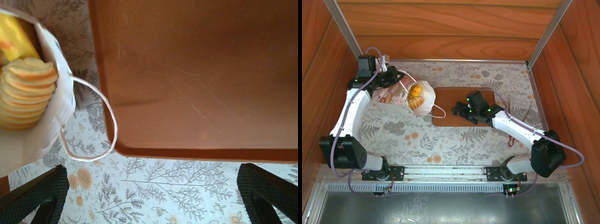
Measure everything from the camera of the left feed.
(1) In 3D, how far are the fingertips from the ridged loaf near <25, 91>?
Solution: Approx. 22.1cm
